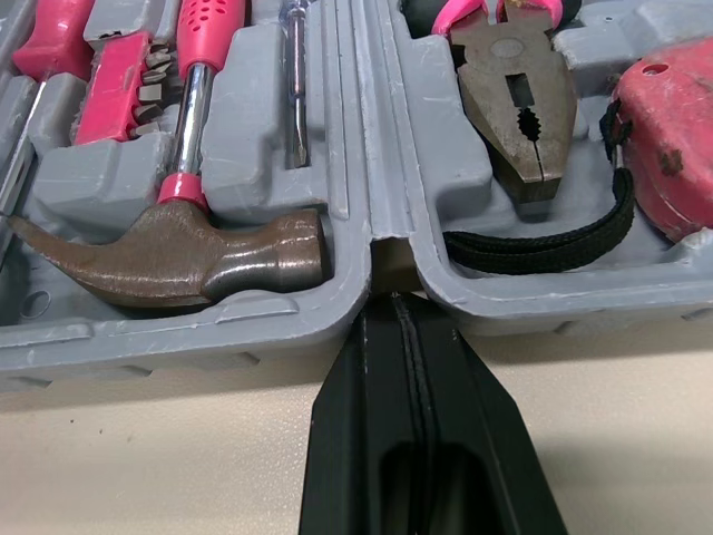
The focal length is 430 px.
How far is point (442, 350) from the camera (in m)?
0.070
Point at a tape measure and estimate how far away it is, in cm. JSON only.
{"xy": [668, 145], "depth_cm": 8.8}
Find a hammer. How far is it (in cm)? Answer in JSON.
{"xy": [178, 262], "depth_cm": 9.2}
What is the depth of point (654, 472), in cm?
8.3
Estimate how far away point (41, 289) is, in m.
0.115
